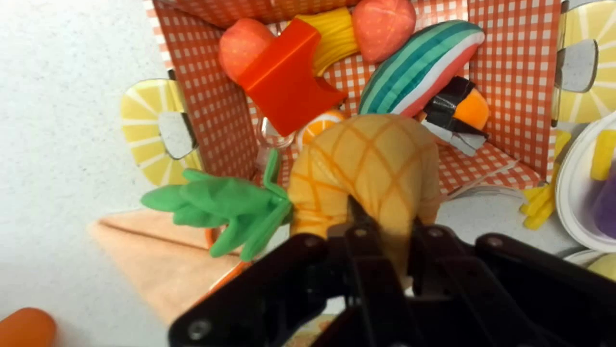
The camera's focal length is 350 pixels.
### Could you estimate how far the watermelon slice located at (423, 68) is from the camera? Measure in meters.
0.247 meters.

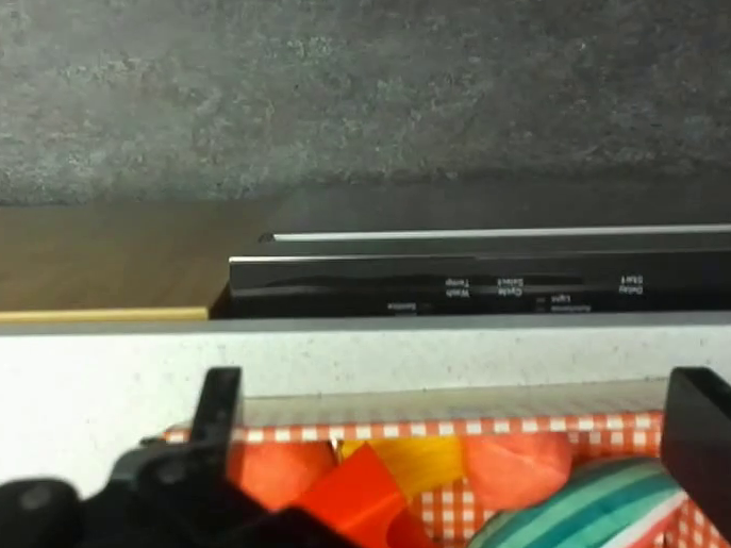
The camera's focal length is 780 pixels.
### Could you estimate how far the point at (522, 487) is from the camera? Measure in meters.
0.357 meters.

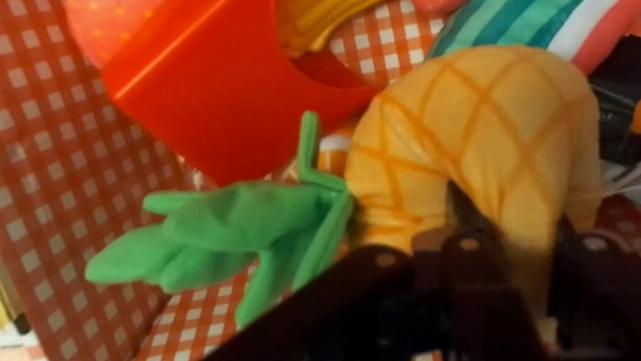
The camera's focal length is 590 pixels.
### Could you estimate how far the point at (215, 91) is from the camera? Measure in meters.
0.188 meters.

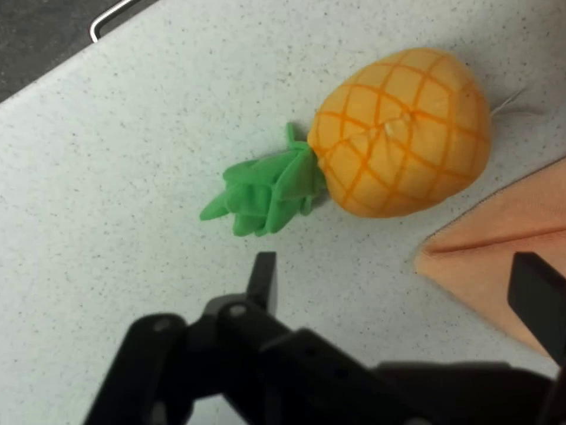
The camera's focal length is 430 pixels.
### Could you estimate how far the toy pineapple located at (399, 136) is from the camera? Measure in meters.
0.210 meters.

